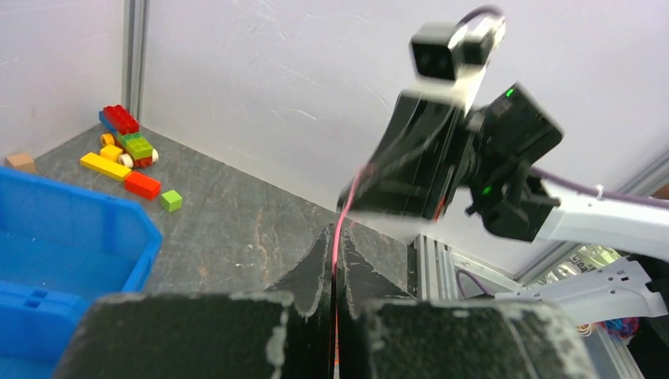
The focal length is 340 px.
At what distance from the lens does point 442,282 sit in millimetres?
751

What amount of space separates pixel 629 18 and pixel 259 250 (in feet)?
2.354

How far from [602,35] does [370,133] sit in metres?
0.422

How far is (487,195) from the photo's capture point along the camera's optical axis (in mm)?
365

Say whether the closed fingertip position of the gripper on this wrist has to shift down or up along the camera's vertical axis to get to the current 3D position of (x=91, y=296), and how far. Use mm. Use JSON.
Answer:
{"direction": "down", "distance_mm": 122}

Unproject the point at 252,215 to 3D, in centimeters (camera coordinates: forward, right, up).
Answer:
(66.8, -17.1, -5.2)

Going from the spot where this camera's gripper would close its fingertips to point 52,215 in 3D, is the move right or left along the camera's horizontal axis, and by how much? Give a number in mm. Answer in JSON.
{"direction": "left", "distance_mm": 378}

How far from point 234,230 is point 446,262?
49.3cm

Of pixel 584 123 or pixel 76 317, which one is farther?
pixel 584 123

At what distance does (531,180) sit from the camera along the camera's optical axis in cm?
38.2

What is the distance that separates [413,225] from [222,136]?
49.7 centimetres

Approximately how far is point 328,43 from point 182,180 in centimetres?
38.2

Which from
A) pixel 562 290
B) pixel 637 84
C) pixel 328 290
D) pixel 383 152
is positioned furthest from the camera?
pixel 637 84

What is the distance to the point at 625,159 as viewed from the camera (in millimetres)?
655

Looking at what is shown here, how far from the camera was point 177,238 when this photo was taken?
0.563 meters

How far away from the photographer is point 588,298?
440mm

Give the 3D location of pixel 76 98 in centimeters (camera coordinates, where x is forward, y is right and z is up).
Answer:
(60.0, -46.9, 16.3)

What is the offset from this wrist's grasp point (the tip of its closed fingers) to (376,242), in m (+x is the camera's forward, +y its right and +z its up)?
(0.615, 0.085, -0.098)

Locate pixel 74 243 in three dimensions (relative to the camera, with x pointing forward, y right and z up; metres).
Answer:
(0.477, -0.376, -0.076)

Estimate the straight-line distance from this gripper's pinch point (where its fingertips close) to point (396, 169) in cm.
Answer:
13.6

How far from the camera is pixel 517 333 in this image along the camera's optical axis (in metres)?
0.031

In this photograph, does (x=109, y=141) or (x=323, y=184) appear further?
(x=323, y=184)

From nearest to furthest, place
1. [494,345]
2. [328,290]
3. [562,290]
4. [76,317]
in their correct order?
[494,345] < [328,290] < [76,317] < [562,290]

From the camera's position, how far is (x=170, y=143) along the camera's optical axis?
72.3 cm

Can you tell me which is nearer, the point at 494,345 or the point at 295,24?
the point at 494,345

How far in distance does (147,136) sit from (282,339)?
793mm

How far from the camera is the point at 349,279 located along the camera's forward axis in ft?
0.286
